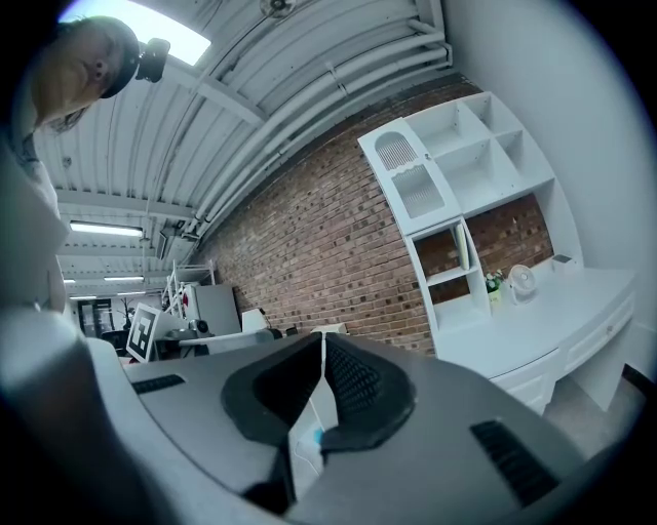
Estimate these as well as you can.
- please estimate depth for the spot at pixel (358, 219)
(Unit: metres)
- roughly 1.133 metres
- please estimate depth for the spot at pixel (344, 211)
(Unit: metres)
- roughly 1.189 metres
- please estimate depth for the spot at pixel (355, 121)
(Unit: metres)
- roughly 1.139 metres
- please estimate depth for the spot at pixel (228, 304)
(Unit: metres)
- roughly 1.776 metres
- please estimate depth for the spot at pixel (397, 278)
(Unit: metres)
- roughly 0.991 metres
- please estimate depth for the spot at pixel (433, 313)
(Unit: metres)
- roughly 0.628 metres
